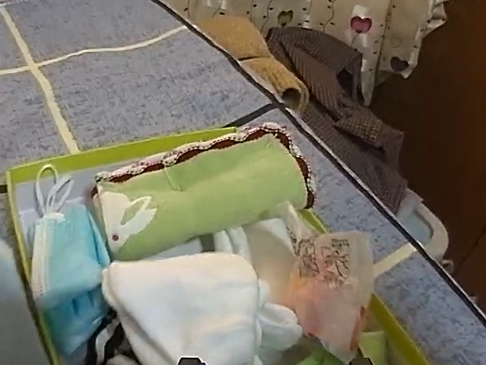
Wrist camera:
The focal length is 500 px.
Input: How wide is the green towel near (162, 202) where the fingers would close on it? No need to be exact.
Output: The green towel near (162, 202) is approximately 5 cm in width.
Input: Measure longest side of the green towel near (162, 202). No need to be exact.
Output: End to end, the green towel near (162, 202) spans about 11 cm.
Input: Need depth of the white cloth near (207, 308) from the camera. No need to be exact.
Output: In this image, the depth of the white cloth near (207, 308) is roughly 18 cm.
Input: Where along the depth axis is the green towel near (162, 202), counting from the camera? No need to be exact.
Output: Relative to the camera, the green towel near (162, 202) sits at a depth of 25 cm.
